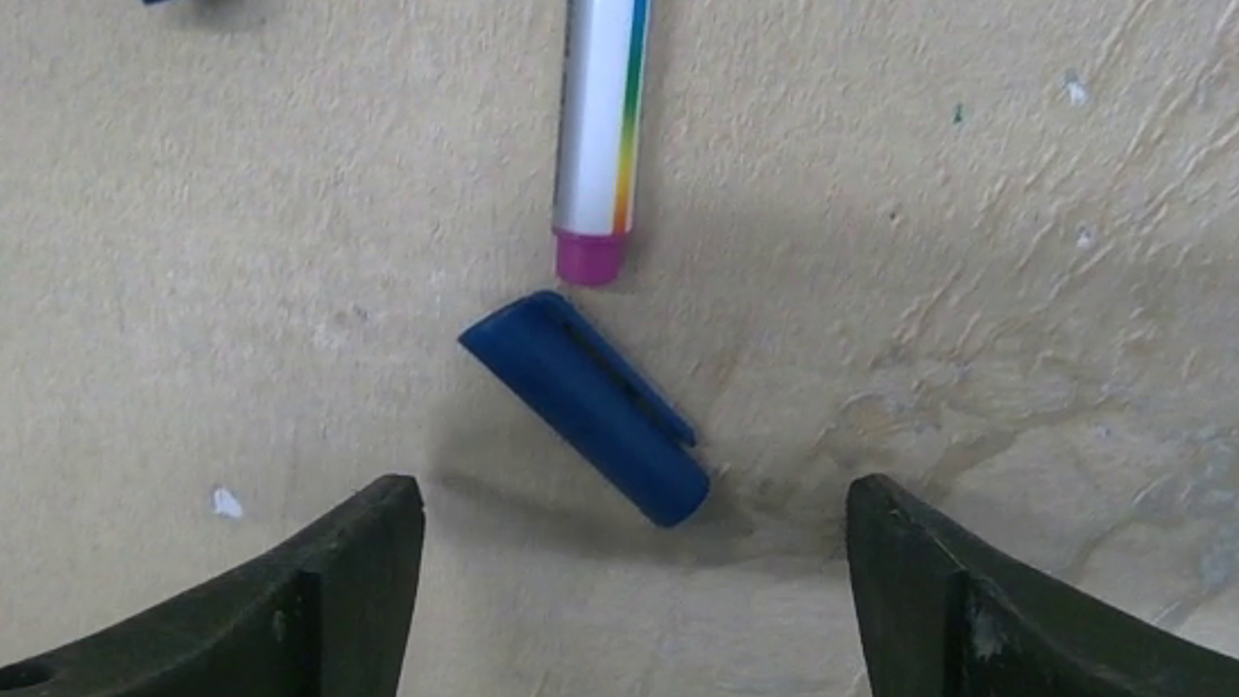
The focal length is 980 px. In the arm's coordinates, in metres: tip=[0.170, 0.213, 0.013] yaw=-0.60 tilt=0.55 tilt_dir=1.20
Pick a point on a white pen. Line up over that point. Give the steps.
White pen: pixel (608, 19)
Where the gripper would land: (633, 497)
Offset right in the image ≈ -0.002 m
Offset up in the image ≈ 0.068 m
Image right, in the arm's axes = (cos(yaw), sin(yaw)) = (cos(-0.60), sin(-0.60)) = (0.825, -0.565)
Image up, in the arm's axes = (-sin(yaw), cos(yaw)) = (0.565, 0.825)
Move = offset right × image right + offset up × image up = -0.002 × (0.825, -0.565) + 0.068 × (0.565, 0.825) = (0.037, 0.057) m
New position = tip + move = (0.170, 0.213) + (0.037, 0.057) = (0.207, 0.270) m
Distance to move = √(0.037² + 0.057²) = 0.068 m
Already lined up (within 0.02 m)? 0.068 ≥ 0.02, so no
